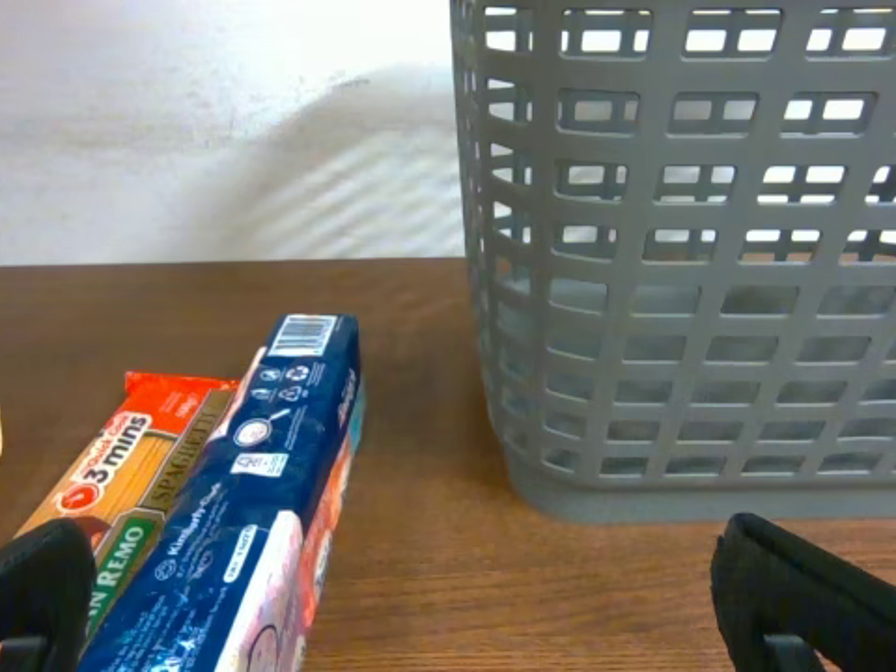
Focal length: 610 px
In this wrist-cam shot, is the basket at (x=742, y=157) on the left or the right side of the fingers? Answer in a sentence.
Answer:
The answer is right.
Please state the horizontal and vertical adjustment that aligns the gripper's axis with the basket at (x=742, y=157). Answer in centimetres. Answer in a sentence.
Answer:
Move the gripper 10.1 centimeters right and 3.9 centimeters up.
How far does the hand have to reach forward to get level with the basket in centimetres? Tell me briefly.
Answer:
12.5 centimeters forward.
